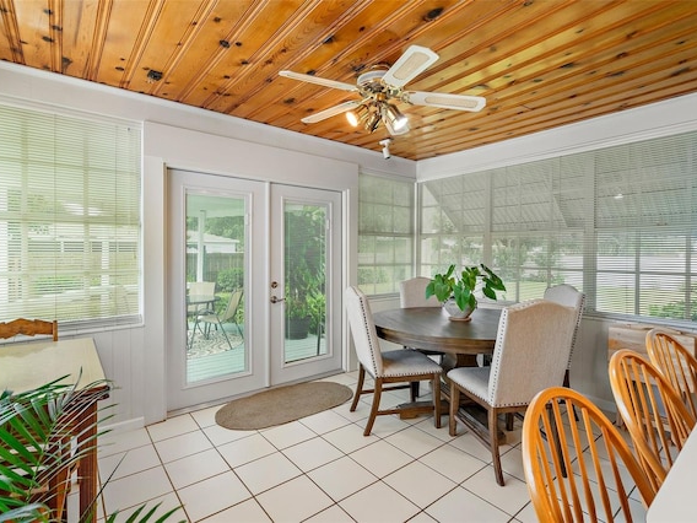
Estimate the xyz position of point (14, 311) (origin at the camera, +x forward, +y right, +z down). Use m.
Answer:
(2.37, -2.09, 0.31)

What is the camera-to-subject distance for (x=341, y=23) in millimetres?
1810

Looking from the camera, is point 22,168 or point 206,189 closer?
point 22,168

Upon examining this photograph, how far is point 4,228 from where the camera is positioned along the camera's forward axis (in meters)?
2.33

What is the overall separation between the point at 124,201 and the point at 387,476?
2.58 m

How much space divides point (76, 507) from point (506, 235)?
152 inches

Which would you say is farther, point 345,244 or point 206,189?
point 345,244

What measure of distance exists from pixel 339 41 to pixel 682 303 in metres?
3.01

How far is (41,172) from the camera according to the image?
96.0 inches

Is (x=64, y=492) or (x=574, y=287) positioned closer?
(x=64, y=492)

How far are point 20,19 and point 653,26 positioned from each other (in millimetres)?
3139

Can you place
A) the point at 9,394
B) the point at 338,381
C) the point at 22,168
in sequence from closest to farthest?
the point at 9,394
the point at 22,168
the point at 338,381

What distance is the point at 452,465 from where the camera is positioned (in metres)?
2.24

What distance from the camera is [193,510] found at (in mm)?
1882

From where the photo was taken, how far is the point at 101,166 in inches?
104

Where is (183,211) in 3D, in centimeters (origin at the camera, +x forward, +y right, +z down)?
(300, -132, -40)

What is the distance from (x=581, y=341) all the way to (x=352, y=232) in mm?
2355

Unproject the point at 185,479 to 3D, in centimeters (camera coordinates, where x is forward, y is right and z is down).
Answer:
(214, -93, 125)

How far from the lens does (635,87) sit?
2.52 m

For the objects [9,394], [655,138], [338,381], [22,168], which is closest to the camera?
[9,394]

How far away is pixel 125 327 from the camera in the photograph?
2.71m

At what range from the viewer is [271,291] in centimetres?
346

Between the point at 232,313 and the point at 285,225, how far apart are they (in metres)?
0.95
